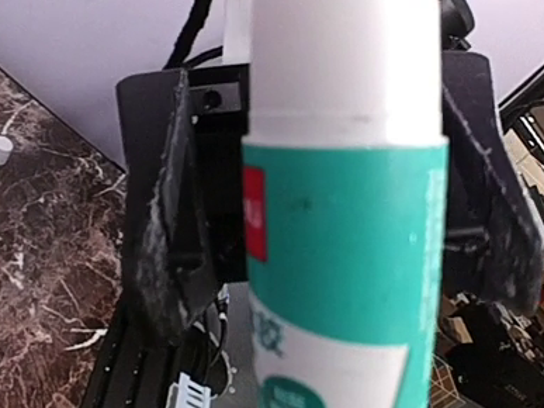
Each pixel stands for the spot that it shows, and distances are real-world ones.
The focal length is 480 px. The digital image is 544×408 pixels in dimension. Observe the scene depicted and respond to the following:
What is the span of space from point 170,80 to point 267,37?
8.6cm

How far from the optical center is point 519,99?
0.651 meters

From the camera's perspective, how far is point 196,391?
47.2 cm

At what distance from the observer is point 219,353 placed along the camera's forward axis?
21.20 inches

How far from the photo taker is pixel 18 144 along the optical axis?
0.528 meters

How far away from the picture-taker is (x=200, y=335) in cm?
54.1

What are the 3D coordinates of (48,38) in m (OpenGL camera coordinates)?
(-0.337, 0.242, -0.641)

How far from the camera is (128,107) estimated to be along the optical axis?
0.387 feet

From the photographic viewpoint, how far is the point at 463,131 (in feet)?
0.327

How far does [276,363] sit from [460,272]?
0.070 metres

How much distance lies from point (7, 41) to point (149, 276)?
73.5cm

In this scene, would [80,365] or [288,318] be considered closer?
[288,318]

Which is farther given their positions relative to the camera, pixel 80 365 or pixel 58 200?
pixel 58 200

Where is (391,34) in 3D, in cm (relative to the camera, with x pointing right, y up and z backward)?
(1.1, 1.6, -4.1)

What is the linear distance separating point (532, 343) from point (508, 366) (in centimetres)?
38.2

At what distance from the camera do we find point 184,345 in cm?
51.1

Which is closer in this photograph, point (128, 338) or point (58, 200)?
point (128, 338)

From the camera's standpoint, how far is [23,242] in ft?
1.447

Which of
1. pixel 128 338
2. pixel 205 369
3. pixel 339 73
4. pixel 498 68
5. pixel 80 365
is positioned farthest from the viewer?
pixel 498 68

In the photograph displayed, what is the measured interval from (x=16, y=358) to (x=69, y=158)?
304 mm

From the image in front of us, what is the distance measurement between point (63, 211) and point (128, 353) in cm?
18.0

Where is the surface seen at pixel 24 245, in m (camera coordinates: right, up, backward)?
(-0.248, -0.040, -0.439)

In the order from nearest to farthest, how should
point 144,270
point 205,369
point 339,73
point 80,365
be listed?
point 339,73 → point 144,270 → point 80,365 → point 205,369
